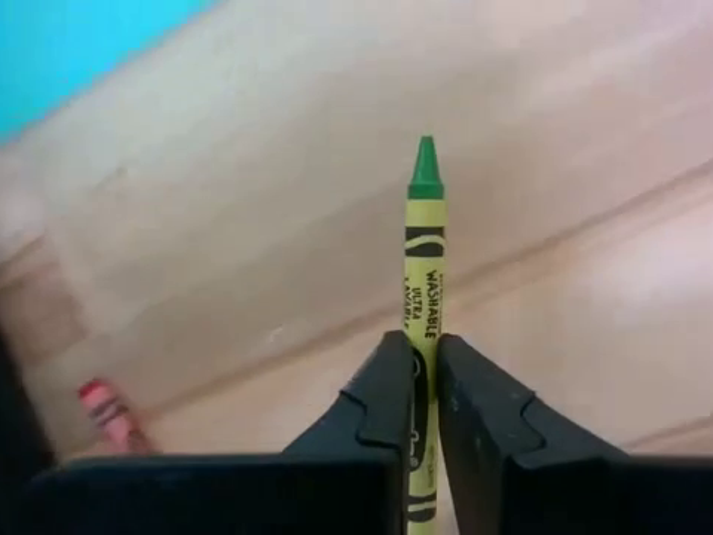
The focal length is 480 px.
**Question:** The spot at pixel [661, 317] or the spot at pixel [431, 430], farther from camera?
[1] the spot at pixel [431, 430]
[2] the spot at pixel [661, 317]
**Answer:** [2] the spot at pixel [661, 317]

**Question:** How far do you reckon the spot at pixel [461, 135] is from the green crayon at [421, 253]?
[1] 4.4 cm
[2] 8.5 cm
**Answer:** [1] 4.4 cm

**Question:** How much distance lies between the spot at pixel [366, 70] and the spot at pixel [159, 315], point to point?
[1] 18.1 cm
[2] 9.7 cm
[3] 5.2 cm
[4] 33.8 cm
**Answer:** [2] 9.7 cm

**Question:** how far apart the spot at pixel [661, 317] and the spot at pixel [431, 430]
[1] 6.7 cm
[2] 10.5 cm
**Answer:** [1] 6.7 cm

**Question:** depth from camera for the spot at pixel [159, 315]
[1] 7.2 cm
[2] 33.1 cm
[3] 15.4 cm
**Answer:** [3] 15.4 cm

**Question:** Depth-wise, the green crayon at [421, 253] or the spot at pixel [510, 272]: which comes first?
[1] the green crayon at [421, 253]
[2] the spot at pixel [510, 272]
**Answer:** [1] the green crayon at [421, 253]

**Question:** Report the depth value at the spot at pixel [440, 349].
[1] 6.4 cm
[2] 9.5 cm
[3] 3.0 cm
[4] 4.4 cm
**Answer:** [2] 9.5 cm

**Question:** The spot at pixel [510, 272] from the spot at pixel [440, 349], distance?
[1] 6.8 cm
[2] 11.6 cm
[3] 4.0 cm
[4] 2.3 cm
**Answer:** [3] 4.0 cm

